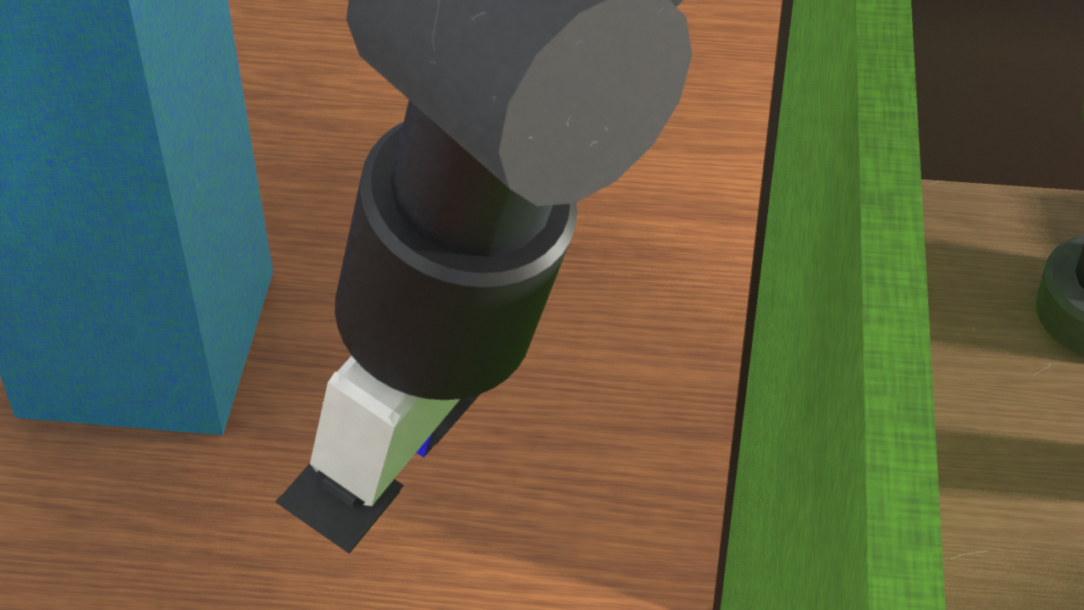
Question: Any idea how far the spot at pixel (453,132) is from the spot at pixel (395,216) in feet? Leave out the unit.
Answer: 0.2

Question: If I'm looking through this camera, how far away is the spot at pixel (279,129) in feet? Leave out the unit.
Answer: 7.8

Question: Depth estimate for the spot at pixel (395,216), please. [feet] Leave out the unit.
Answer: 1.7

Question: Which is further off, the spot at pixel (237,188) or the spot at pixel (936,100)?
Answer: spot at pixel (237,188)

